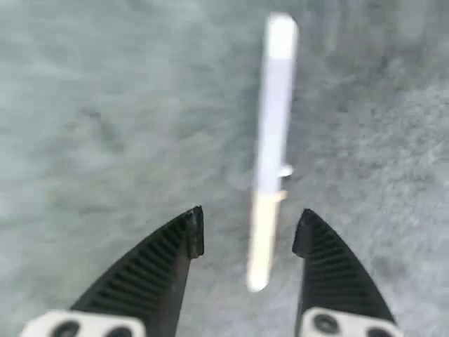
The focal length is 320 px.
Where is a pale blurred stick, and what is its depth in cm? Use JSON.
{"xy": [273, 126], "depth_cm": 13.5}
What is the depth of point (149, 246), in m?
0.105
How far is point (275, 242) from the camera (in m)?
0.172
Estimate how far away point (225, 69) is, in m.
0.135
